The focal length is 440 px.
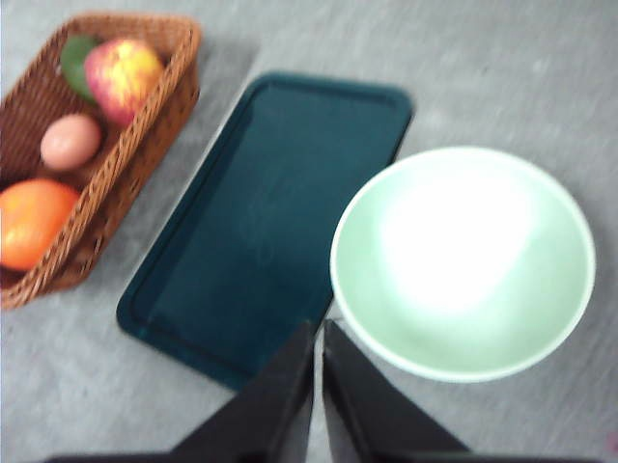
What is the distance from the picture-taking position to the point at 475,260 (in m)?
0.290

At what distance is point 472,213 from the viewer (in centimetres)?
30.2

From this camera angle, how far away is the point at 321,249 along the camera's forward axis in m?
0.321

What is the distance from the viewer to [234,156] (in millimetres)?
385

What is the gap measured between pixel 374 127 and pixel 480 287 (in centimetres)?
15.2

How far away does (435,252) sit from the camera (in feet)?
0.985

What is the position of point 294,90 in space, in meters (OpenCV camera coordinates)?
(-0.021, -0.128, 0.399)

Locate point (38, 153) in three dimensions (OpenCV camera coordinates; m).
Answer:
(-0.286, -0.079, 0.450)

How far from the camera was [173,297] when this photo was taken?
13.41 inches

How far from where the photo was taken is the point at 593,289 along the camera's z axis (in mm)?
263

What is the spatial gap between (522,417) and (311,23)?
38.4cm

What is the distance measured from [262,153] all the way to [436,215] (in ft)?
0.520

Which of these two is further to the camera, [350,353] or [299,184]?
[299,184]

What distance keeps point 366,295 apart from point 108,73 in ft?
0.959

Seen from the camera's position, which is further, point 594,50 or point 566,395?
point 594,50

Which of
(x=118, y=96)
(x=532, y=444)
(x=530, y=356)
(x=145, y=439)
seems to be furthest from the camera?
(x=118, y=96)

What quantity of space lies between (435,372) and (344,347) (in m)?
0.130

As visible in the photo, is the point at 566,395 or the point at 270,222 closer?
the point at 566,395

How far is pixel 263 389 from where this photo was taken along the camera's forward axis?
0.086 meters

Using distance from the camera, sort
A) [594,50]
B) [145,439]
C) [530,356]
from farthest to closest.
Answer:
1. [594,50]
2. [145,439]
3. [530,356]

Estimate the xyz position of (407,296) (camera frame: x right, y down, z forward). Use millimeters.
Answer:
(61, 44, 293)

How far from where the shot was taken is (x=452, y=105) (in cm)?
34.5

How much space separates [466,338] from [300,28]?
0.335 m
